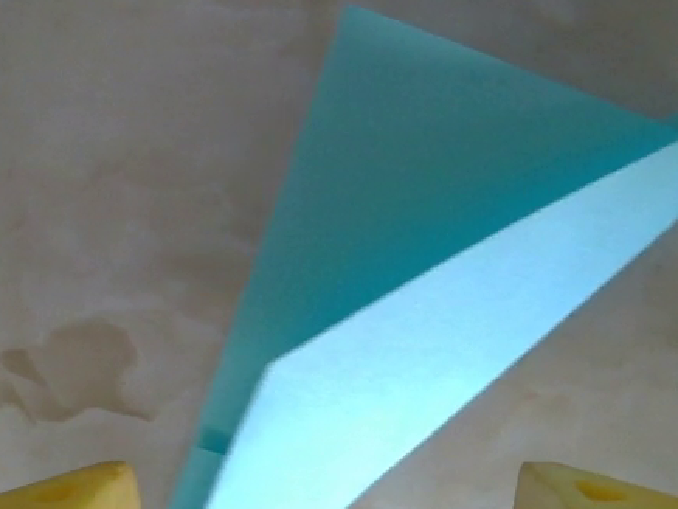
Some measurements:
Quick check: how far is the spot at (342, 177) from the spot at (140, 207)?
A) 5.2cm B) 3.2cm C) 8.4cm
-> A)
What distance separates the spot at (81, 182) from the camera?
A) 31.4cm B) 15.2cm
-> B)
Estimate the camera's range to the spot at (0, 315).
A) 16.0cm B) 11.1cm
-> A)
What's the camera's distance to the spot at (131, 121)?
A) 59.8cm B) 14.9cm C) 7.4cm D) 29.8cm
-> B)
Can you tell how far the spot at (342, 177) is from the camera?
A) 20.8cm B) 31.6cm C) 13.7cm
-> C)
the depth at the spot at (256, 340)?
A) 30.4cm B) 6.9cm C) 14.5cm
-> C)
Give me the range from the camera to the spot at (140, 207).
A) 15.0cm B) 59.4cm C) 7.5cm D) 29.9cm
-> A)
